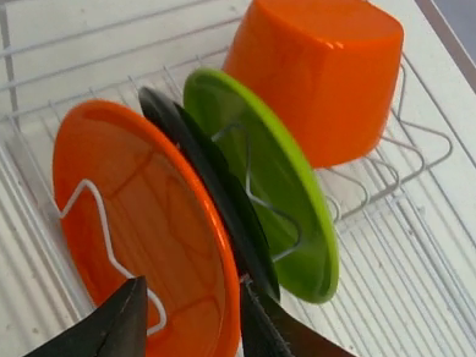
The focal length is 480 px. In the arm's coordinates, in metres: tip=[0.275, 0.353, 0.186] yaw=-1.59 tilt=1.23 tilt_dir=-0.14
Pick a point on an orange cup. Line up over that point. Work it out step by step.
Orange cup: at (313, 50)
Spot straight below the gripper: (104, 330)
Error right in the image ~ 0.084 m
Error up in the image ~ 0.140 m
Image right, in the arm's axes = (cos(yaw), sin(yaw)) = (cos(-1.59), sin(-1.59)) = (-0.019, -1.000)
Image up, in the arm's axes = (-sin(yaw), cos(yaw)) = (1.000, -0.019)
Move = error right * image right + error up * image up = 0.084 * (-0.019, -1.000) + 0.140 * (1.000, -0.019) = (0.138, -0.087) m
New position = tip + move = (0.275, 0.353) + (0.138, -0.087) = (0.413, 0.266) m
Distance to move = sqrt(0.138**2 + (-0.087)**2) = 0.163 m
Already lined up (within 0.02 m)? 0.163 >= 0.02, so no
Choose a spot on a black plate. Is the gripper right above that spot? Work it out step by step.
Black plate: at (167, 115)
Spot straight below the gripper: (104, 330)
Error right in the image ~ 0.005 m
Error up in the image ~ 0.087 m
Image right, in the arm's axes = (cos(yaw), sin(yaw)) = (cos(-1.59), sin(-1.59)) = (-0.019, -1.000)
Image up, in the arm's axes = (-sin(yaw), cos(yaw)) = (1.000, -0.019)
Move = error right * image right + error up * image up = 0.005 * (-0.019, -1.000) + 0.087 * (1.000, -0.019) = (0.087, -0.007) m
New position = tip + move = (0.275, 0.353) + (0.087, -0.007) = (0.362, 0.346) m
Distance to move = sqrt(0.087**2 + (-0.007)**2) = 0.087 m
Lined up (within 0.02 m)? 0.087 >= 0.02, so no
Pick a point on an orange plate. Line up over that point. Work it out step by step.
Orange plate: at (169, 237)
Spot straight below the gripper: (104, 330)
Error right in the image ~ 0.008 m
Error up in the image ~ 0.028 m
Image right, in the arm's axes = (cos(yaw), sin(yaw)) = (cos(-1.59), sin(-1.59)) = (-0.019, -1.000)
Image up, in the arm's axes = (-sin(yaw), cos(yaw)) = (1.000, -0.019)
Move = error right * image right + error up * image up = 0.008 * (-0.019, -1.000) + 0.028 * (1.000, -0.019) = (0.028, -0.009) m
New position = tip + move = (0.275, 0.353) + (0.028, -0.009) = (0.303, 0.344) m
Distance to move = sqrt(0.028**2 + (-0.009)**2) = 0.029 m
Already lined up (within 0.02 m)? 0.029 >= 0.02, so no
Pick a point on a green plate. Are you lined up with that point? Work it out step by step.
Green plate: at (218, 103)
Spot straight below the gripper: (104, 330)
Error right in the image ~ 0.039 m
Error up in the image ~ 0.114 m
Image right, in the arm's axes = (cos(yaw), sin(yaw)) = (cos(-1.59), sin(-1.59)) = (-0.019, -1.000)
Image up, in the arm's axes = (-sin(yaw), cos(yaw)) = (1.000, -0.019)
Move = error right * image right + error up * image up = 0.039 * (-0.019, -1.000) + 0.114 * (1.000, -0.019) = (0.113, -0.041) m
New position = tip + move = (0.275, 0.353) + (0.113, -0.041) = (0.388, 0.312) m
Distance to move = sqrt(0.113**2 + (-0.041)**2) = 0.120 m
Lined up (within 0.02 m)? 0.120 >= 0.02, so no
